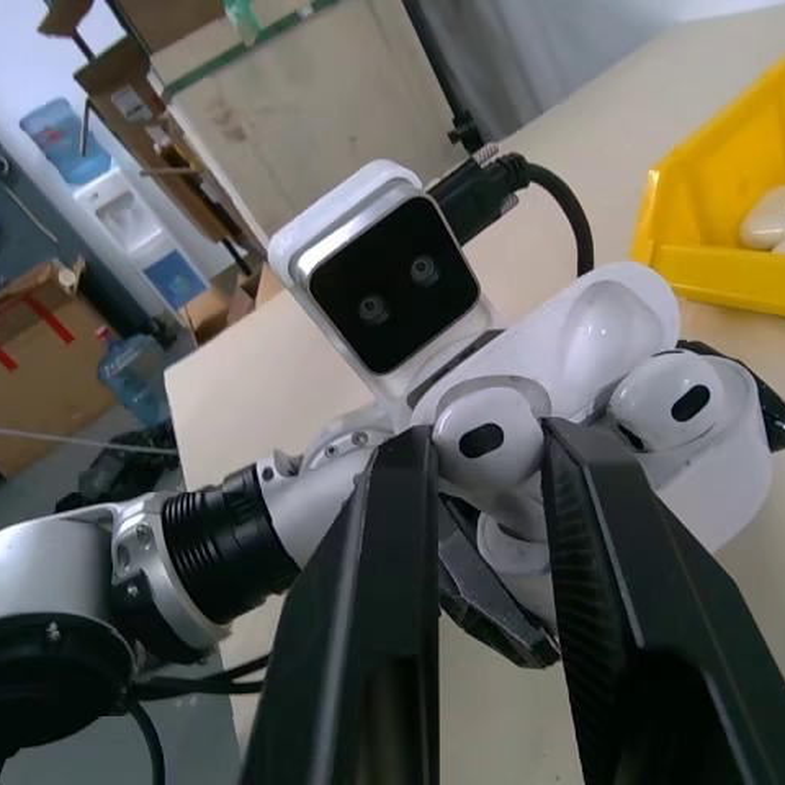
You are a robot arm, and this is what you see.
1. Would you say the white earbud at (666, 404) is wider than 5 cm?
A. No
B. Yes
A
